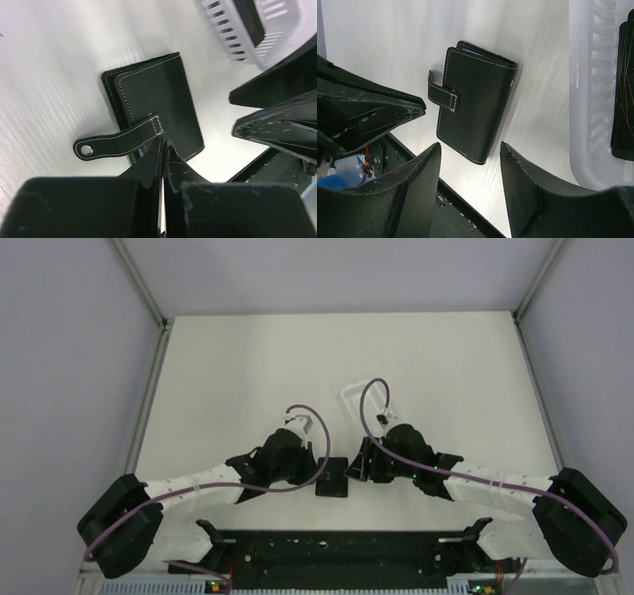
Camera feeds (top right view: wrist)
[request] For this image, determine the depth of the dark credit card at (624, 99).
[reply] The camera is separated from the dark credit card at (624, 99) by 0.118 meters.
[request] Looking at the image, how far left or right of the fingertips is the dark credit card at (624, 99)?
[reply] The left/right gap between the gripper fingers and the dark credit card at (624, 99) measures 0.095 meters to the right.
